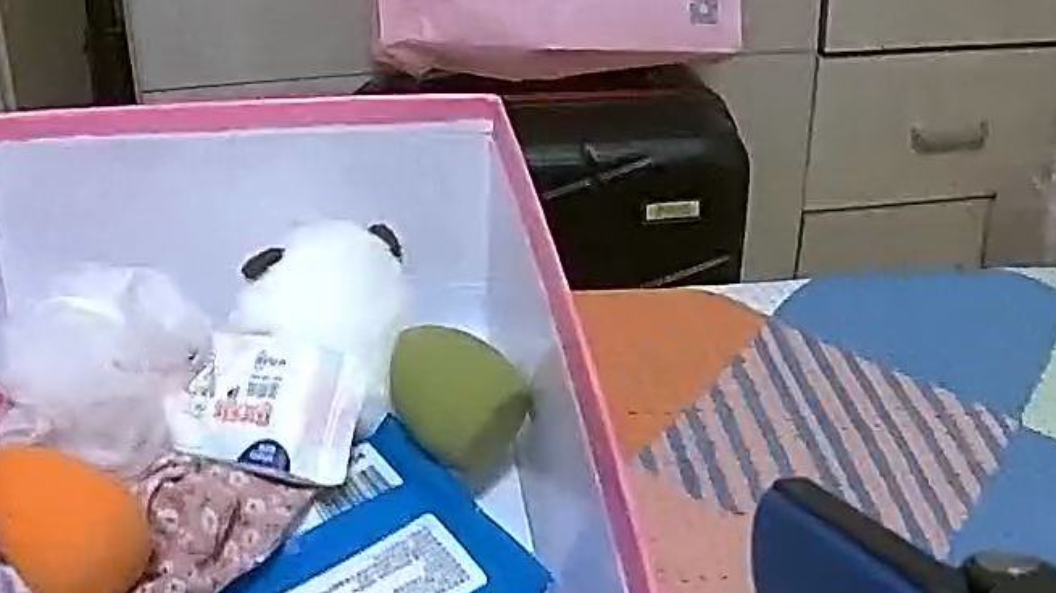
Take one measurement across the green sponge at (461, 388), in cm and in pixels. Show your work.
True span ≈ 3.9 cm
Opposite edges: (424, 447), (489, 345)
Apparent span = √((489 - 424)² + (447 - 345)²) = 121 px
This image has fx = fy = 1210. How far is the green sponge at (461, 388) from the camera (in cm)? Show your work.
Depth = focal length × true span / apparent span = 1210 × 3.9 / 121 = 39.0 cm
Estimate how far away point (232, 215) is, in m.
0.464
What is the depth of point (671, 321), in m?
0.506
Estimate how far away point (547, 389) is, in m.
0.345
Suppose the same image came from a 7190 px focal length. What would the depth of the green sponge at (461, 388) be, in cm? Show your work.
Depth = focal length × true span / apparent span = 7190 × 3.9 / 121 = 231.7 cm
